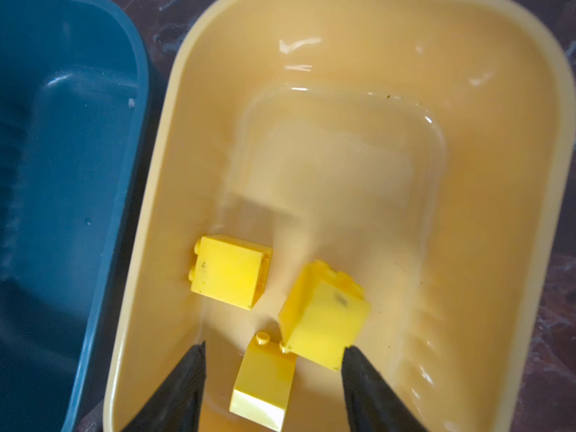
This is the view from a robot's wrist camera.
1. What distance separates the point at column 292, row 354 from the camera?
It's 6.2 in away.
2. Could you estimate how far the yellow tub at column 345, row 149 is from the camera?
Maybe 6.5 in.
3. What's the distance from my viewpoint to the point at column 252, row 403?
I'd estimate 5.4 in.
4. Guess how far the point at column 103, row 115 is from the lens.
Somewhere near 7.3 in.
